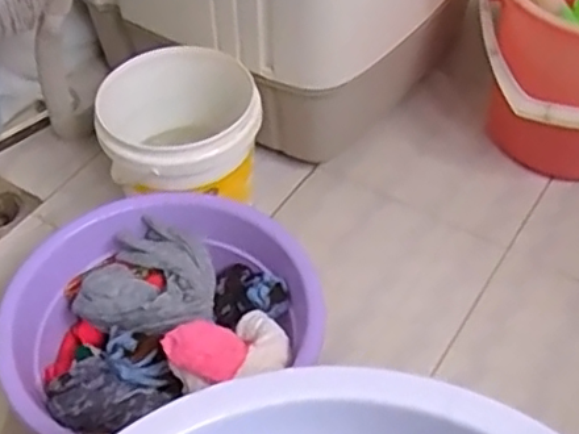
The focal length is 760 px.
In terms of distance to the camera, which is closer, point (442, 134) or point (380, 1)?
point (380, 1)

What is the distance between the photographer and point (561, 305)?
98.3 centimetres

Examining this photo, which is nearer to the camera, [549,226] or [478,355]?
[478,355]

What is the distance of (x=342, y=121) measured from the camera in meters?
1.083

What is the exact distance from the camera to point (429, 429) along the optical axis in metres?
0.503

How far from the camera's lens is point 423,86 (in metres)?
1.231

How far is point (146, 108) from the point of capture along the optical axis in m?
1.036

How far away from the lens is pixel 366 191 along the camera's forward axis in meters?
1.087

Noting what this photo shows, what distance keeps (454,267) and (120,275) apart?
435 millimetres

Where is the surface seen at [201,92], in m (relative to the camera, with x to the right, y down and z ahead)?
(-0.122, -0.173, 1.055)

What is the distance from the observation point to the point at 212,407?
499mm

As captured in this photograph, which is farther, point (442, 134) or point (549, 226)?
point (442, 134)

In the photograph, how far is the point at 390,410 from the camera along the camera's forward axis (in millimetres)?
503

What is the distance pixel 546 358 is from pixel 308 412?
20.61 inches

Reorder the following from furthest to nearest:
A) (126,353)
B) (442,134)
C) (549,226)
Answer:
(442,134) → (549,226) → (126,353)

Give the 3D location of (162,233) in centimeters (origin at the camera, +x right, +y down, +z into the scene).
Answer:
(-15.2, 2.0, 90.5)

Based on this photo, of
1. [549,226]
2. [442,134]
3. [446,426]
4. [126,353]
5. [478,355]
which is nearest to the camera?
[446,426]

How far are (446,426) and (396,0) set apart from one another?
25.15 inches

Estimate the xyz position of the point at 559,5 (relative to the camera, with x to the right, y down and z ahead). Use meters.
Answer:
(0.338, -0.265, 0.972)

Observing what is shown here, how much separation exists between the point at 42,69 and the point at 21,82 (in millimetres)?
126

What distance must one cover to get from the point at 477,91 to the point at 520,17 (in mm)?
337

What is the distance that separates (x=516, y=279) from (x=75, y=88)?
0.792m

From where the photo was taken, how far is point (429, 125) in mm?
1183
